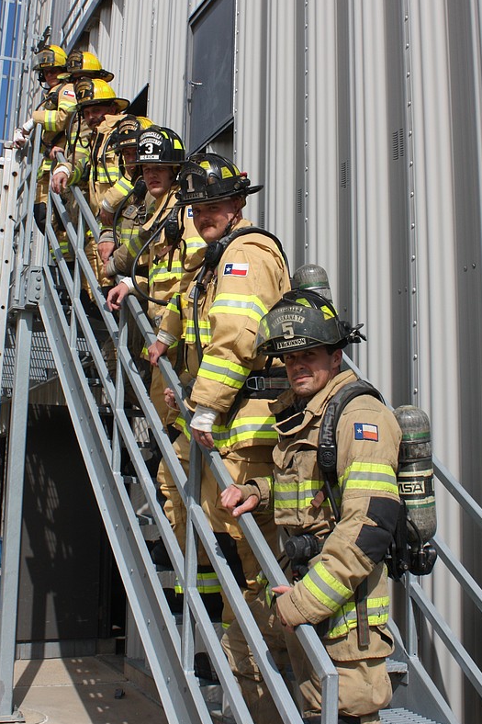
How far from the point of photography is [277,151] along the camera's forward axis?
237 inches

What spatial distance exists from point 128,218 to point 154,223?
814 millimetres

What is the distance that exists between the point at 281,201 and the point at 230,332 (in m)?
2.76

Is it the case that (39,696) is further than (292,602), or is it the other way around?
(39,696)

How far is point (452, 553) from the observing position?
12.1 feet

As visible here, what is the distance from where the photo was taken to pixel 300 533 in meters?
3.13

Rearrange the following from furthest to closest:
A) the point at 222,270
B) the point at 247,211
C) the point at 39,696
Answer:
the point at 39,696 → the point at 247,211 → the point at 222,270

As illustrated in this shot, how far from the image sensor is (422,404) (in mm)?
4277

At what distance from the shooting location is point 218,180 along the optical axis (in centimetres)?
379

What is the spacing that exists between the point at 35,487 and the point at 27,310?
318cm

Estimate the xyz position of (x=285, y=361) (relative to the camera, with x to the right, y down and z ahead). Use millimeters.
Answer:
(172, -4, 3212)

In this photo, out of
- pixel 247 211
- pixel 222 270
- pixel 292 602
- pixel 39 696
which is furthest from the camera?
pixel 39 696

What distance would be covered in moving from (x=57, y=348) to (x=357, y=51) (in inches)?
117

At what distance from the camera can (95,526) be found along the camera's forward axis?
969 centimetres

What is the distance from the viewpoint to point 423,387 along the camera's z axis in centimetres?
429

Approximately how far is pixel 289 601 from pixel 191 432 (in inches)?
41.6

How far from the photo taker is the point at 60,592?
31.2ft

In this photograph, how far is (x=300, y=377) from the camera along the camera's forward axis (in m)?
3.12

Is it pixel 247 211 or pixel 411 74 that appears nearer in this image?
pixel 411 74

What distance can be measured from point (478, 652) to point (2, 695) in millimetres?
4373

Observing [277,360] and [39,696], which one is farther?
[39,696]

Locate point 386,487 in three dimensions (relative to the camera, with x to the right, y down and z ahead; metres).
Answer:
(0.48, 0.41, 2.77)

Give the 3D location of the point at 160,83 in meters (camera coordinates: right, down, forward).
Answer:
(-0.88, -3.04, 8.70)
